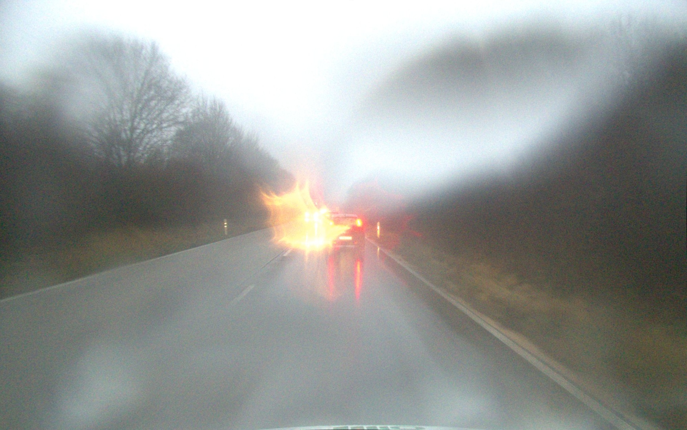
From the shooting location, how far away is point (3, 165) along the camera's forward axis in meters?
17.3

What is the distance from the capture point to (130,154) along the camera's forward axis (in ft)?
94.4

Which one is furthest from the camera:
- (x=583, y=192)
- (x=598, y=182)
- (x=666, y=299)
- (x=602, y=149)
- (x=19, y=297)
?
(x=583, y=192)

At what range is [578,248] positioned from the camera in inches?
645

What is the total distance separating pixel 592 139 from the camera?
17292 mm

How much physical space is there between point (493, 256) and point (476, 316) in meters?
17.4

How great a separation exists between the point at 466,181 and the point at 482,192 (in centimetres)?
115

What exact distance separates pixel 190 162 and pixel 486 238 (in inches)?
884

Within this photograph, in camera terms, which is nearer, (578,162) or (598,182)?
(598,182)

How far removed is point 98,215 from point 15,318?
1696cm

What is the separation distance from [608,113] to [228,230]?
2411 centimetres

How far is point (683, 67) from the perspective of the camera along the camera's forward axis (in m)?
11.1

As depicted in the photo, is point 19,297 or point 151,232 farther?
point 151,232

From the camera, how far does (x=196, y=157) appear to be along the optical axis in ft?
153

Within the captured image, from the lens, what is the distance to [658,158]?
14.0 meters

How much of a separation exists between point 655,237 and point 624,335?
19.7 ft

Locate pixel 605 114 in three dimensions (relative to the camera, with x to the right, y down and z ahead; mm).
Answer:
(7733, -2791, 17410)

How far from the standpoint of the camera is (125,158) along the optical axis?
28.9 meters

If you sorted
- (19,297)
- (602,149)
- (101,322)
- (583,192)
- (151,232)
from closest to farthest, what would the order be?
(101,322) → (19,297) → (602,149) → (583,192) → (151,232)

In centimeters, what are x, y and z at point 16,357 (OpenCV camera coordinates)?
(-346, 144, 601)

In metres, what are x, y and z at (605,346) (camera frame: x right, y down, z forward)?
(2.88, 1.45, 6.50)

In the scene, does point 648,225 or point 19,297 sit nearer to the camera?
point 19,297

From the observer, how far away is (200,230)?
129ft
